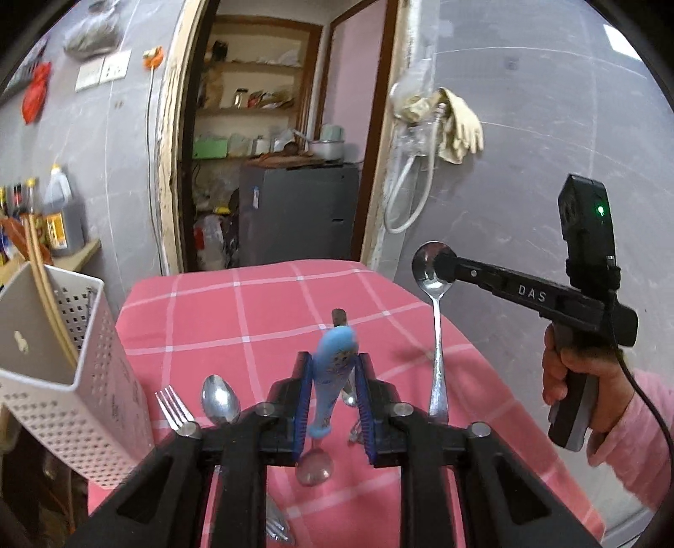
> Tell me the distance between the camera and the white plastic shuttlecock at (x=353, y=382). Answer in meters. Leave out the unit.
No white plastic shuttlecock in this image
> Where in the image do you see a blue-handled spoon, and how far from the camera (in meters)?
(x=333, y=371), 0.118 m
> So how much further back is the spot at pixel (x=364, y=331) than the spot at pixel (x=257, y=392), then in meters? Leave out the unit.
0.099
> distance from camera to the spot at pixel (x=514, y=228) in meters? Leave out the unit.
0.563
> Give the depth of the steel spoon at (x=434, y=295) relative to the camera. Answer in meters. Leave out the unit.
0.218
